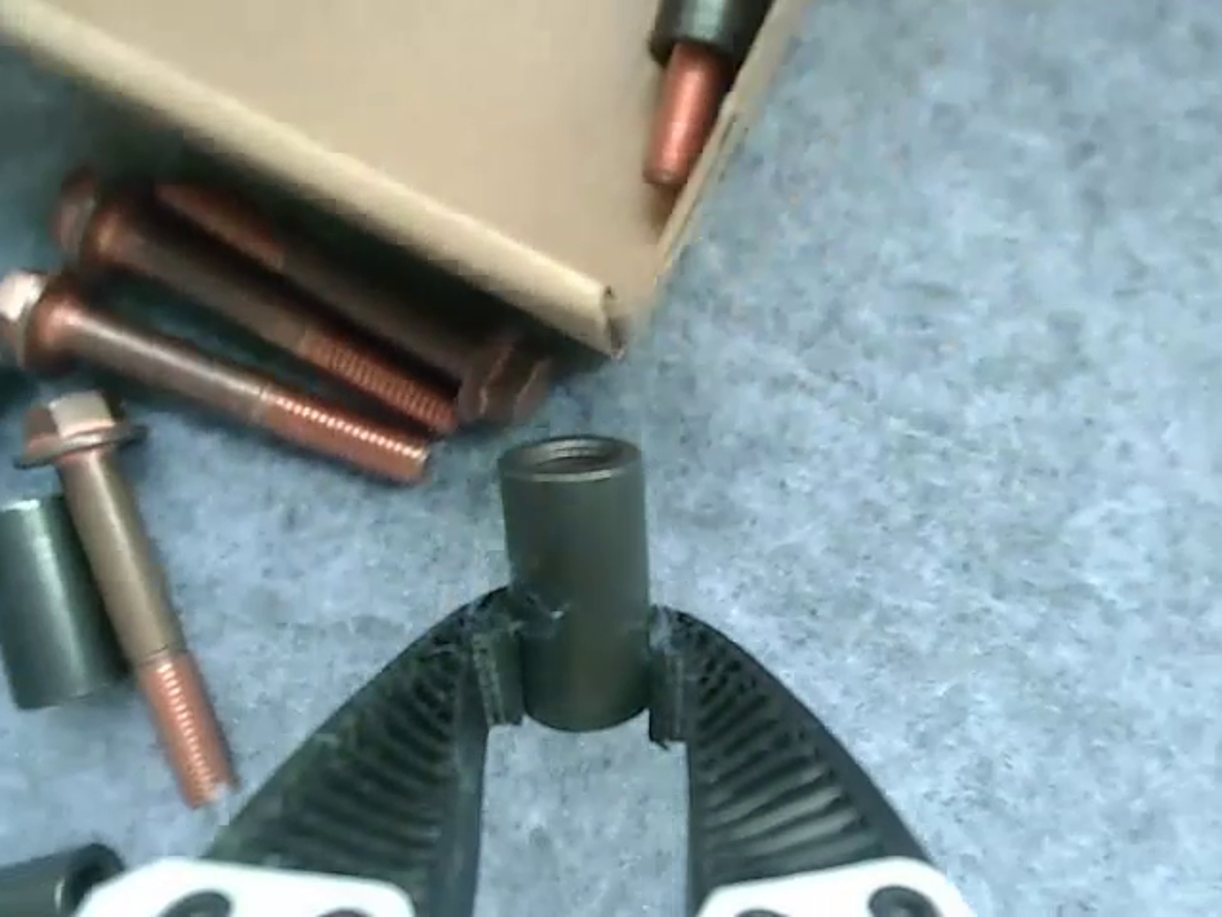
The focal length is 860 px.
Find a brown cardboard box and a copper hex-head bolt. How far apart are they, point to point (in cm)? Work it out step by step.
Brown cardboard box: at (472, 128), depth ≈ 14.8 cm
Copper hex-head bolt: at (73, 430), depth ≈ 14.0 cm
Offset across the image ≈ 8.2 cm
Depth offset = 14.8 - 14.0 = 0.8 cm
Distance = √(offset across the image² + depth offset²) = √(8.2² + 0.8²) = 8.2 cm
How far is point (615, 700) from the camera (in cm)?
10.4
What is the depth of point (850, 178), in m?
0.148
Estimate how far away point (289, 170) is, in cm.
9.7
